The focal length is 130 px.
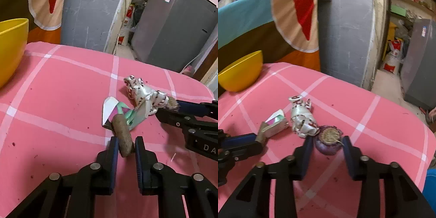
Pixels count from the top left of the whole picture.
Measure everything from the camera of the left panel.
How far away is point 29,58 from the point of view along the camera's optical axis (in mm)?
160

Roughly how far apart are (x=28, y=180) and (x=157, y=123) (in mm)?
152

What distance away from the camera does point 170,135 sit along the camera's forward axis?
0.485 ft

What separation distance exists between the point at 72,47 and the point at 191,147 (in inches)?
9.20

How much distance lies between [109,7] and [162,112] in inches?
19.82

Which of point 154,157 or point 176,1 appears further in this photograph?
point 176,1

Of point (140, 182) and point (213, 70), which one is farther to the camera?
point (213, 70)

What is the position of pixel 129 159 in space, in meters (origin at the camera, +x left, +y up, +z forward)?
(-0.018, -0.048, 0.118)

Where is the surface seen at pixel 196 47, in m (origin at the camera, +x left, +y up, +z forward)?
(-0.753, 0.546, 0.891)

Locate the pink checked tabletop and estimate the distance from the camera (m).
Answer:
(48,112), 0.124 m

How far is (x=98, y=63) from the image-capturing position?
0.199m

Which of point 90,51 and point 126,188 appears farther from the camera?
point 90,51

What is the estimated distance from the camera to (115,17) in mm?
467

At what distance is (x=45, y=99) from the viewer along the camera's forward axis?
0.131 meters

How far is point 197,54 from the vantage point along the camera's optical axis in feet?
3.077

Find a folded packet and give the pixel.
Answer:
[115,110]

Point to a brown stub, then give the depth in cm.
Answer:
(122, 134), 12.4 cm

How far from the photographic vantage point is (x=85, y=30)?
0.506 m

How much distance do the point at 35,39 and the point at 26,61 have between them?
0.642 feet

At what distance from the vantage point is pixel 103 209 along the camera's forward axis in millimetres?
83
